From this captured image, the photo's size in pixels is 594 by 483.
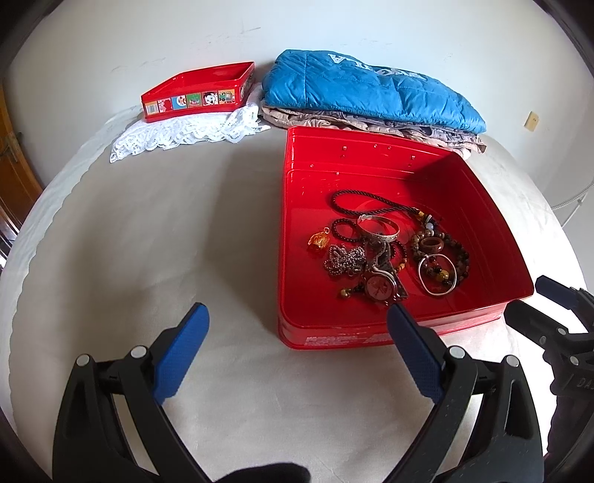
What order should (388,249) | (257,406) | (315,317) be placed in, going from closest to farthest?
(257,406) < (315,317) < (388,249)

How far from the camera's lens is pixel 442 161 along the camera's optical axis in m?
0.270

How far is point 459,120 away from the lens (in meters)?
0.317

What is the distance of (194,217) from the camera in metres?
0.239

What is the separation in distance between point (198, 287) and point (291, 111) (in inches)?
13.49

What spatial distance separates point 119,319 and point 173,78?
0.626 m

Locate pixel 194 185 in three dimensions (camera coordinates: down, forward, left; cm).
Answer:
(-7.8, 27.2, 13.7)

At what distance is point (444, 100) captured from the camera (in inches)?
12.43

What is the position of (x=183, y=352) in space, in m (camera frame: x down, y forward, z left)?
(0.044, 0.078, 0.047)

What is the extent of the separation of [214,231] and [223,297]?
0.251ft

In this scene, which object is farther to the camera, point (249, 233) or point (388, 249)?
point (249, 233)

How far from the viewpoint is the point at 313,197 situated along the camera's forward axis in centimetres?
26.8

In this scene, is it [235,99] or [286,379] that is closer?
[286,379]

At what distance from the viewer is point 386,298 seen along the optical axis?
18.1 centimetres

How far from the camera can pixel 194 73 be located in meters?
0.468

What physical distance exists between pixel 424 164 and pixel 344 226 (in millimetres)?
169

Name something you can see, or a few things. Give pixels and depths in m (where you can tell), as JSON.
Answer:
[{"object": "large red tin", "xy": [297, 230], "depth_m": 0.237}, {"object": "white lace cloth", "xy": [185, 134]}, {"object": "watch", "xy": [377, 288], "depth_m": 0.184}, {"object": "blue quilted jacket", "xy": [371, 88], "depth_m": 0.319}]

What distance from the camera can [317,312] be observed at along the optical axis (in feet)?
0.613
